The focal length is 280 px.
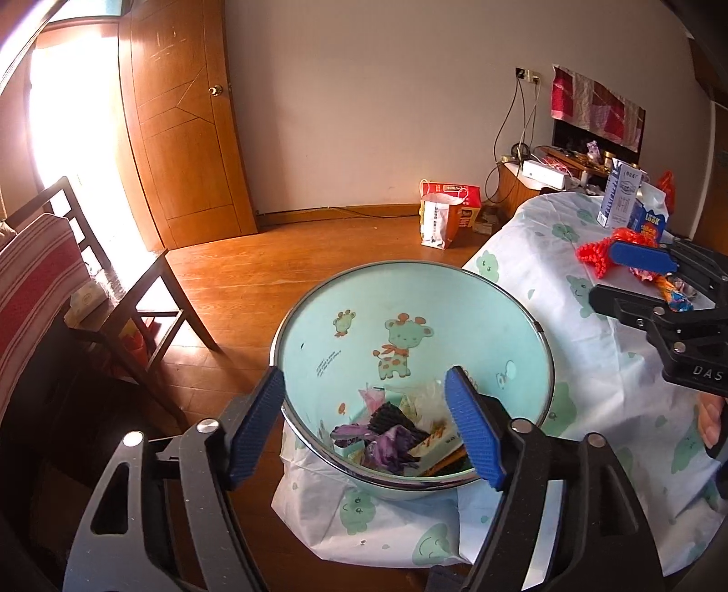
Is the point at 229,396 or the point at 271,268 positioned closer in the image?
the point at 229,396

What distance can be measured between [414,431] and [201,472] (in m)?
0.281

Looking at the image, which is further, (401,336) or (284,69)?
(284,69)

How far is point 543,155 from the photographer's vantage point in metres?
1.371

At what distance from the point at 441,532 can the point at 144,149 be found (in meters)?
2.149

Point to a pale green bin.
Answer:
(523,351)

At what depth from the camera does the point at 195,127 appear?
1176mm

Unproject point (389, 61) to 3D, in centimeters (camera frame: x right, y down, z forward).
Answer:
(13.9, -130.9, 113.2)

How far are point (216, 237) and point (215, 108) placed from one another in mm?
857

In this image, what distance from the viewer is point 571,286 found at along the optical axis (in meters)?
0.227

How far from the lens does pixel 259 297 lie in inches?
48.11

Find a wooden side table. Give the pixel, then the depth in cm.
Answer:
(132, 301), 59.2 cm

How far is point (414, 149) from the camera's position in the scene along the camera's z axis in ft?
4.876

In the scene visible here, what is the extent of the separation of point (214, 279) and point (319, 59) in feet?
4.460

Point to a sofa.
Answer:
(37, 283)

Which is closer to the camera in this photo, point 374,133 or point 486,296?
point 486,296

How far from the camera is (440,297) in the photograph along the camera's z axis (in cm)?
29.9

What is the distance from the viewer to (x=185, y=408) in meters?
0.774

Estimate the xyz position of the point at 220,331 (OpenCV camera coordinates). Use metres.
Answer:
(-0.605, 0.134, 1.068)

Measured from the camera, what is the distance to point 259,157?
1.475 m
